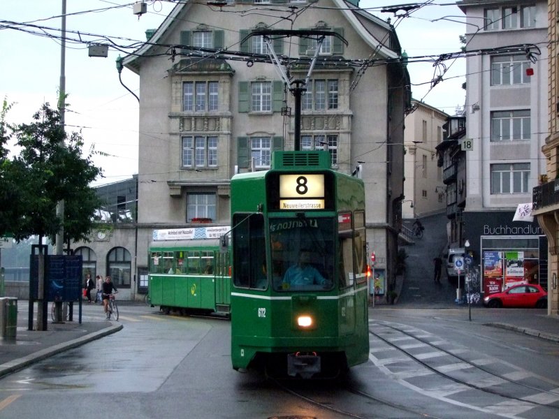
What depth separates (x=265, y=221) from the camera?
1420 cm

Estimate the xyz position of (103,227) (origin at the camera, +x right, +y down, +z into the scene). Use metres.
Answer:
(-6.61, 0.67, 36.34)

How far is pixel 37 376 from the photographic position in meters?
16.6

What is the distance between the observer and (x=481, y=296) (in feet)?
180

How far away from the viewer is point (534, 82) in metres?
54.2

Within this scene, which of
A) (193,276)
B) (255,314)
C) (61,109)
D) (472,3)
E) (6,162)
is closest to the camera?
(255,314)

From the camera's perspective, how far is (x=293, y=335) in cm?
1396

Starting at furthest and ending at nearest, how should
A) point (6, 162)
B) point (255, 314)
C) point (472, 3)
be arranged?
point (472, 3), point (6, 162), point (255, 314)

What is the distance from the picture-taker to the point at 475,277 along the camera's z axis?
55094 mm

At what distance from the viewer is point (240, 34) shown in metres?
54.5

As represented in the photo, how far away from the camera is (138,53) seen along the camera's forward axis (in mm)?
56625

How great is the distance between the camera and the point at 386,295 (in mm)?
54594

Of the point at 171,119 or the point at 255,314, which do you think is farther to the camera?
the point at 171,119

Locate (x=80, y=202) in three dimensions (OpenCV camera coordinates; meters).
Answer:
(-6.28, -0.21, 30.50)

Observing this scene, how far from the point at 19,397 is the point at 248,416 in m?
3.91

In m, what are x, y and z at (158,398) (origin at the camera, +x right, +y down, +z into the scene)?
(-1.65, 2.58, 13.18)

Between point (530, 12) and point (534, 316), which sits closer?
point (534, 316)

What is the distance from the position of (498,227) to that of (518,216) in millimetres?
8360

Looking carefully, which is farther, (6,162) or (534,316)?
(534,316)

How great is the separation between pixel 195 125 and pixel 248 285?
4180 cm

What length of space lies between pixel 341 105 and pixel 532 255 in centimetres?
1376

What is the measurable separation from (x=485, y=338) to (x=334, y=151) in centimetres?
2965

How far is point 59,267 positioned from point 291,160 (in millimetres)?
15542
